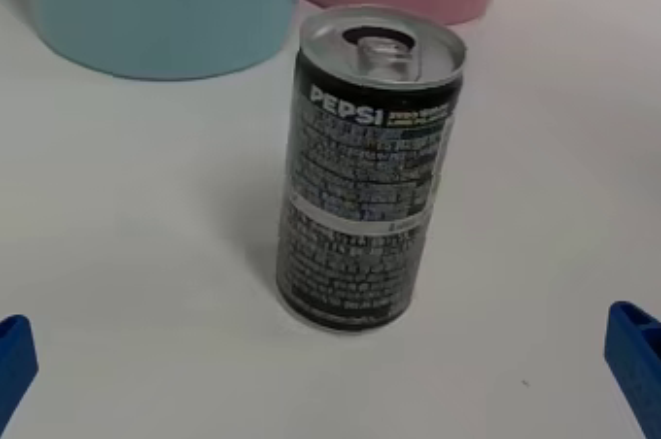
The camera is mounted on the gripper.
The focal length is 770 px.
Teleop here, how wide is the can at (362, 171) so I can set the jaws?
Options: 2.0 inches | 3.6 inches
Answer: 2.0 inches
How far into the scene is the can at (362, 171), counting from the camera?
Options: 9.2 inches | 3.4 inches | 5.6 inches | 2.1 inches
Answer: 9.2 inches
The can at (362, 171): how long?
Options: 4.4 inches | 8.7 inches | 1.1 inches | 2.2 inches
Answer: 4.4 inches
